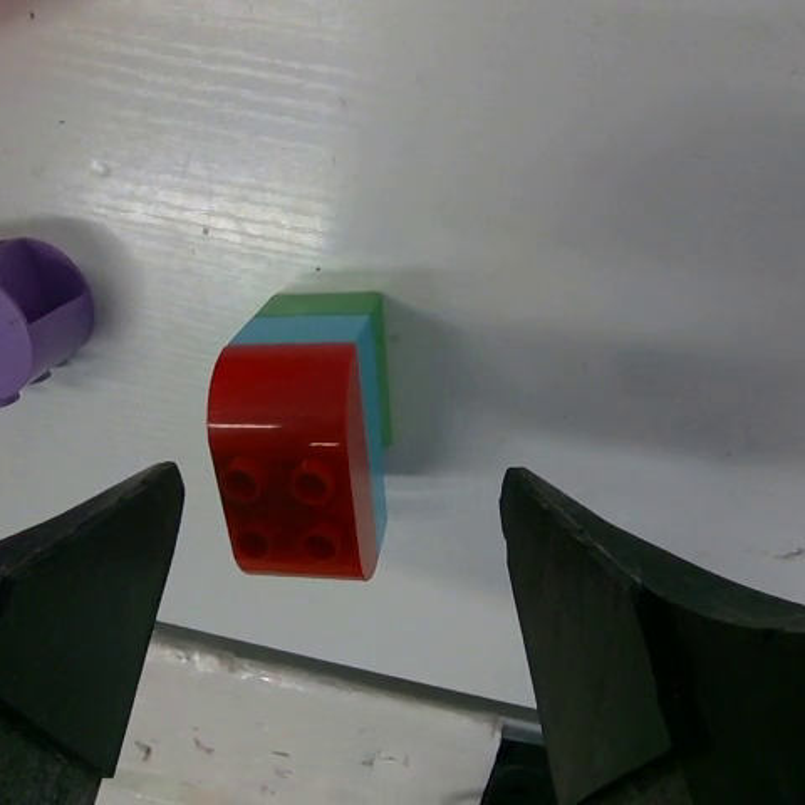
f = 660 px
Operator: Along the direction of approach, how far does the green brick at (361, 302) lie ahead of the tips? Roughly is fine. Tell me briefly.
Robot: 51 millimeters in the pointing direction.
Operator: Please report the left/right offset of the red lego at (287, 440) from the gripper. Roughly is fine. Tell me briefly.
Robot: Roughly 11 millimeters to the left.
Operator: Follow the gripper's pointing line: does it get within 20 millimeters of the green brick at (361, 302)?
Robot: yes
